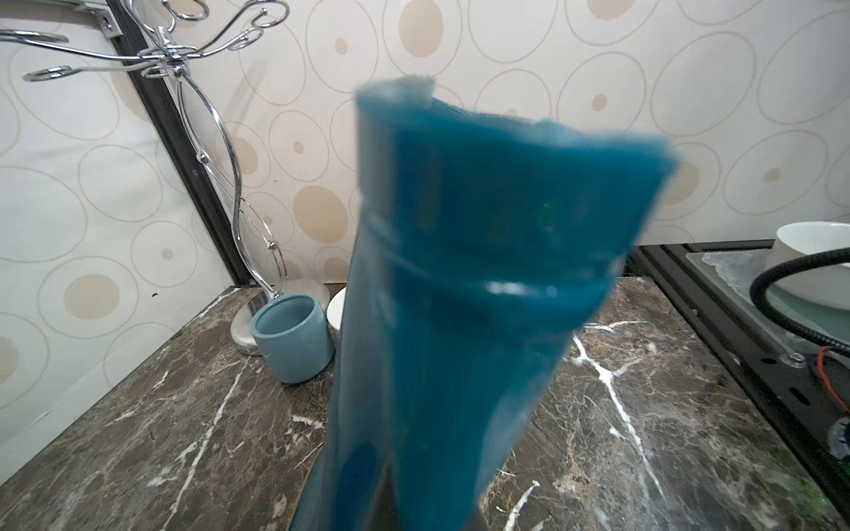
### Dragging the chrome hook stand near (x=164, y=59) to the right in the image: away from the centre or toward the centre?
toward the centre

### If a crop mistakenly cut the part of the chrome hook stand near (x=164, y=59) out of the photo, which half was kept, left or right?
right

